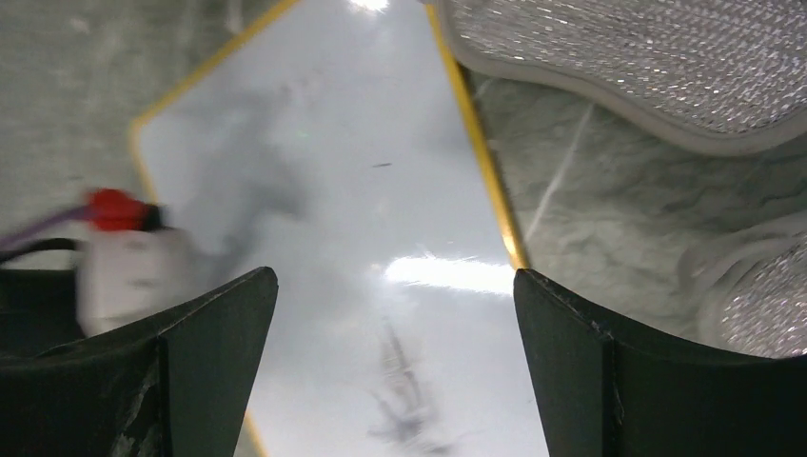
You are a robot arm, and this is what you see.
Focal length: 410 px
> Under 6 cm from my fingertips to the glossy whiteboard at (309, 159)? Return a boolean.
False
